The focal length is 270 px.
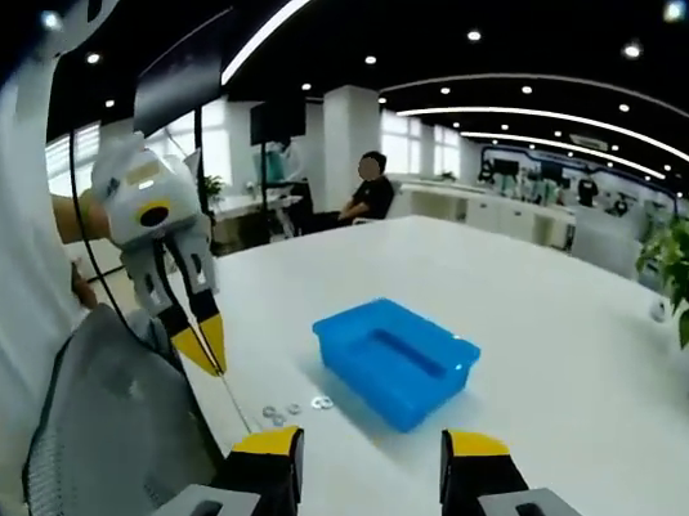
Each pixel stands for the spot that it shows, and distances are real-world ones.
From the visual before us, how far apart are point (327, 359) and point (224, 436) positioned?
15.7cm

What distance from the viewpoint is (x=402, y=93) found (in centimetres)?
432.2

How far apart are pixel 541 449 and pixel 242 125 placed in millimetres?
4604

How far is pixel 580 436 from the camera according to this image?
0.161m

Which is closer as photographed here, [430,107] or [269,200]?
[269,200]

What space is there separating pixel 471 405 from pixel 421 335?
11.1 centimetres

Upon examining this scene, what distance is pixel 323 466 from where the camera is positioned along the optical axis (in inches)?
7.37

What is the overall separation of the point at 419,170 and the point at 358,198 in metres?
4.110

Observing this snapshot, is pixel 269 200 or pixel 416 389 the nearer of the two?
pixel 416 389

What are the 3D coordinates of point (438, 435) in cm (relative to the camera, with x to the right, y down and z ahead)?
(9.0, 17.2, 21.2)

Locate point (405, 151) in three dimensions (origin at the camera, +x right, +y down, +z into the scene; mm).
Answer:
(1256, -2373, 5509)

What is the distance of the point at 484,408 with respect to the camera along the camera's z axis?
0.772 feet

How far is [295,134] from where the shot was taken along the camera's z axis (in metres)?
1.748

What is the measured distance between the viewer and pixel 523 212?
7.283ft

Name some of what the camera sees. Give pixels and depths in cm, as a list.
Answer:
- small metal washers (322, 403): 26.2 cm

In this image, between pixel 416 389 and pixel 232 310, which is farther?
pixel 232 310

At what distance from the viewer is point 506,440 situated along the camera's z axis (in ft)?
0.617

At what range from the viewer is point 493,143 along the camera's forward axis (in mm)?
5101
